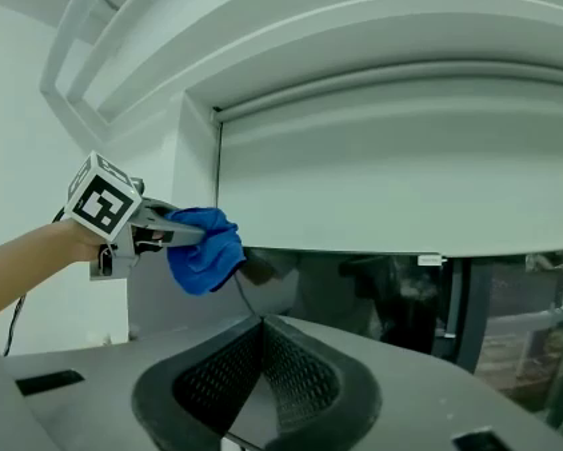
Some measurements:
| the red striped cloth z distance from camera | Not in view |
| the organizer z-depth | Organizer not found |
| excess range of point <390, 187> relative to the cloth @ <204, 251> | 261 millimetres |
